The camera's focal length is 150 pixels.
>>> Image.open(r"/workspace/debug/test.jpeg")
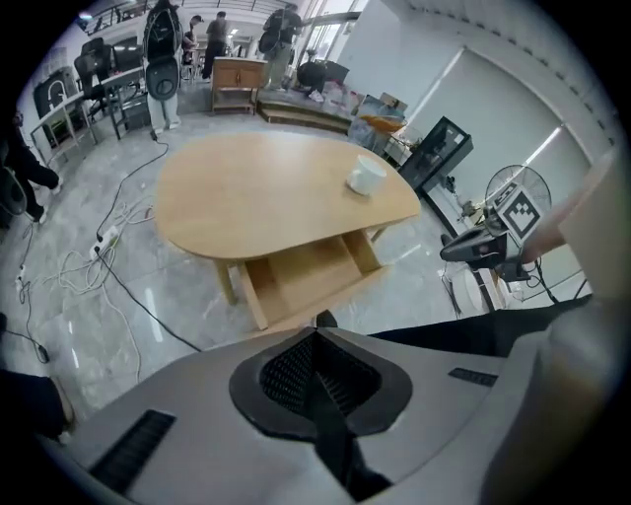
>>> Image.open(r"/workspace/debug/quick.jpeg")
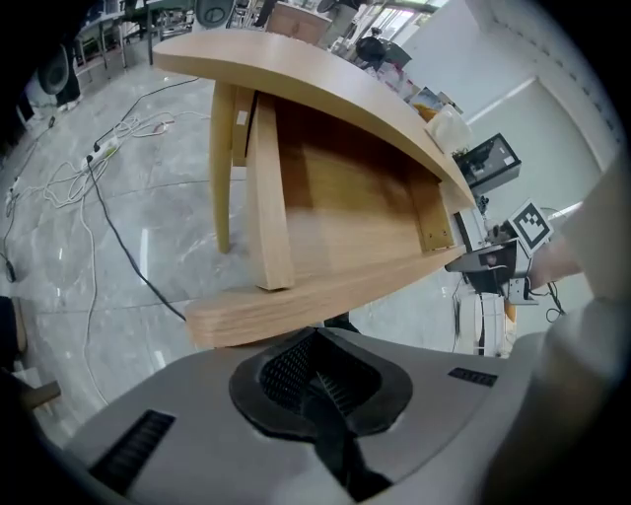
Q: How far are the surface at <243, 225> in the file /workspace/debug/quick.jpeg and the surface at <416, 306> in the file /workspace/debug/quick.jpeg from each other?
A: 41.1 inches
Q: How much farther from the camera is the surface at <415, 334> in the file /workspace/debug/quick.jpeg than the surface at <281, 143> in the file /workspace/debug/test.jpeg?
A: 11.4 inches
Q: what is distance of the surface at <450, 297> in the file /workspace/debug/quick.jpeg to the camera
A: 43.0 inches
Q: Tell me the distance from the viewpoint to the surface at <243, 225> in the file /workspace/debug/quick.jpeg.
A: 19.8 inches
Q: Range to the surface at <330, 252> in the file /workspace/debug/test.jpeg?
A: 17.6 inches
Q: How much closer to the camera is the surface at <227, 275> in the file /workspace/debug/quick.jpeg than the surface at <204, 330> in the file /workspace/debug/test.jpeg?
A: 2.9 inches
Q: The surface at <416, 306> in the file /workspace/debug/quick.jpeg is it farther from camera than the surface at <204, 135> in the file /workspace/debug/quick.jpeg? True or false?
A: true
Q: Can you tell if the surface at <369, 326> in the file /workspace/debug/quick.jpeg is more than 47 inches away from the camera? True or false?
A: false
